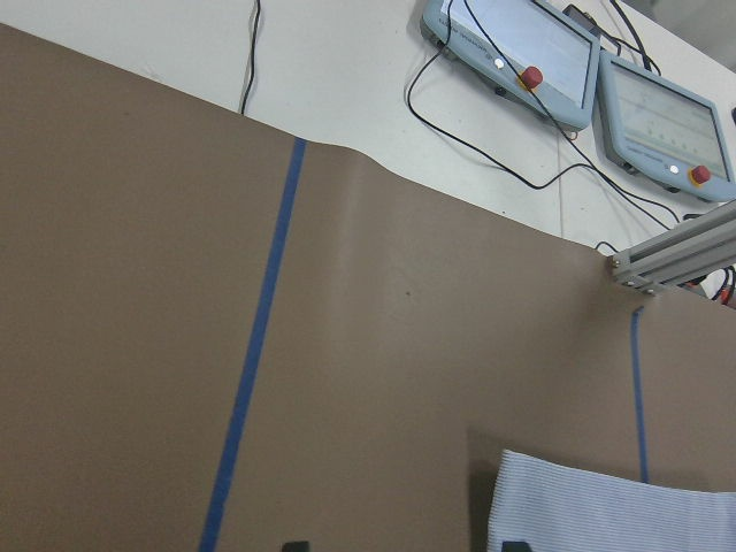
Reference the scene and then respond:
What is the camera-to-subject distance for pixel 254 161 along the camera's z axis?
43.6 cm

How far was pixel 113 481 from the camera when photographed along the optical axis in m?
0.317

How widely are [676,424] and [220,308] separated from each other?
1.569ft

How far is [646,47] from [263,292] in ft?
3.233

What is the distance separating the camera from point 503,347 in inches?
19.11

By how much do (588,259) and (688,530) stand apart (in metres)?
0.279

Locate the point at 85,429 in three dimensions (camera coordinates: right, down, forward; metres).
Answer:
(-0.169, 0.090, 0.320)

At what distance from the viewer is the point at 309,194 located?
448 mm

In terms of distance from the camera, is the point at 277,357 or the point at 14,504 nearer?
the point at 14,504

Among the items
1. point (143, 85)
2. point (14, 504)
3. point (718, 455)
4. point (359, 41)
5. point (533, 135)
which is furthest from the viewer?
point (533, 135)

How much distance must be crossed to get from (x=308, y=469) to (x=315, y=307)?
11.9 cm

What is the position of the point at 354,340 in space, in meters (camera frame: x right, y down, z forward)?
(-0.011, 0.049, 0.422)

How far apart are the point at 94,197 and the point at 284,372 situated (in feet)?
0.588

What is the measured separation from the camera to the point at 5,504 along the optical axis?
11.41 inches

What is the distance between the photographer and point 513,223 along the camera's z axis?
1.792 ft

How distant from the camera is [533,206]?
0.732 m

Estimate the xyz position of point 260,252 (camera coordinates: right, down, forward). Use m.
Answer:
(-0.083, -0.021, 0.411)

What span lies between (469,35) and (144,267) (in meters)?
0.580

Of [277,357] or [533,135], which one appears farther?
[533,135]

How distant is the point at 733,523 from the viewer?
540 mm

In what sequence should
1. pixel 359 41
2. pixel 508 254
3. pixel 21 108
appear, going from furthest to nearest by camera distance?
pixel 359 41
pixel 508 254
pixel 21 108

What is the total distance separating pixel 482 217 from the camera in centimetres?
53.0

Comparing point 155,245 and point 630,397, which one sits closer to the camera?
point 155,245
